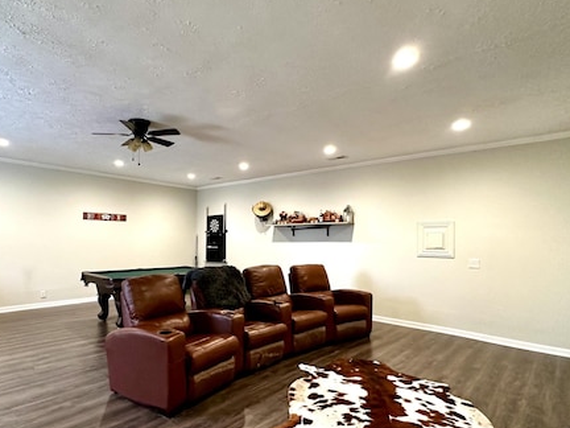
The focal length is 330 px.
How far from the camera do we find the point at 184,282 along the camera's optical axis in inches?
194

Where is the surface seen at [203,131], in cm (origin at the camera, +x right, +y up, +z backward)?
(-115, 110, -444)

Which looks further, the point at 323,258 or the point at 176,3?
the point at 323,258

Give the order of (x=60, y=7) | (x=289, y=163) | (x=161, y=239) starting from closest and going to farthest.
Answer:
(x=60, y=7), (x=289, y=163), (x=161, y=239)

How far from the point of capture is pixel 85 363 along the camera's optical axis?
3256mm

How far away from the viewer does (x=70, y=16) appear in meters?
2.06

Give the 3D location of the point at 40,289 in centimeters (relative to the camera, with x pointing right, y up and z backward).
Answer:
(-488, -151, -574)

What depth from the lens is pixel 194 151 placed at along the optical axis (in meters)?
5.37

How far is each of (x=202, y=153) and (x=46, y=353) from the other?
3701 mm

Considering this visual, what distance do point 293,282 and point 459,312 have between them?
252 cm

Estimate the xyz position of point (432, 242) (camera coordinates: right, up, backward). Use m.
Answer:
(2.23, -0.49, -5.63)

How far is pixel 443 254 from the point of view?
5525mm

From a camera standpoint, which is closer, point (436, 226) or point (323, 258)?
point (436, 226)

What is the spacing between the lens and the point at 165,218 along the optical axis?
8.21 meters

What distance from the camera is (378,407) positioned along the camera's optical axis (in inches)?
109

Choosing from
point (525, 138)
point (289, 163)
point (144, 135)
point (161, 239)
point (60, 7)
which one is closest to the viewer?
point (60, 7)

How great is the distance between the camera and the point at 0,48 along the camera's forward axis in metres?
2.32

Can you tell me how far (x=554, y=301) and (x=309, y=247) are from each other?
369cm

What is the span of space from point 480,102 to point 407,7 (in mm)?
2030

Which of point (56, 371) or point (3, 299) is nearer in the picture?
point (56, 371)

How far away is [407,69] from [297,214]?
4210 mm

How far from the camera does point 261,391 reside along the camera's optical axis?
2947 mm

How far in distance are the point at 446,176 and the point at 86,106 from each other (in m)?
5.17
